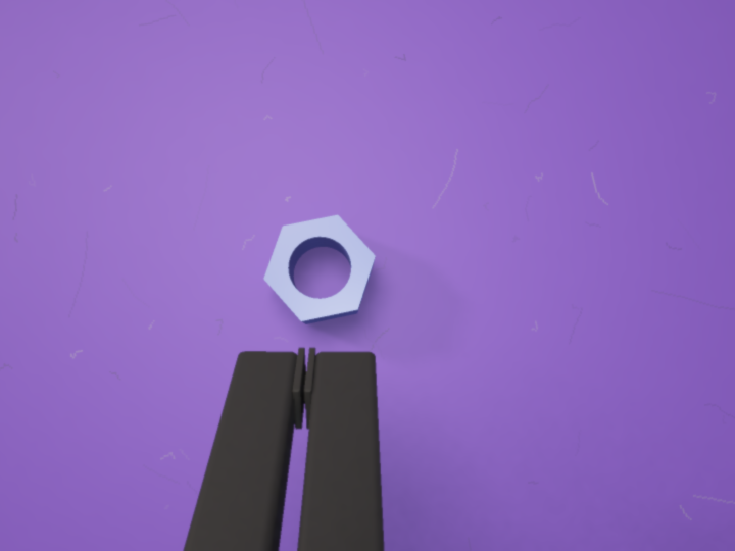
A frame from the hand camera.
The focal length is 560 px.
Q: Check whether the distance from the camera to the nut near (x=305, y=242) is below 400 mm.
A: Yes
Q: What distance is point (x=209, y=64) from the camera at?
A: The estimated depth of point (x=209, y=64) from the camera is 209 mm.
Q: From the camera, how far is point (x=248, y=203)?
A: The picture puts point (x=248, y=203) at a depth of 201 mm.
Q: How far is point (x=23, y=80) from where the picture was taken?
A: From the viewpoint of this photo, point (x=23, y=80) is 206 mm away.
Q: For this image, determine the depth of point (x=167, y=513).
A: Point (x=167, y=513) is at a depth of 184 mm.
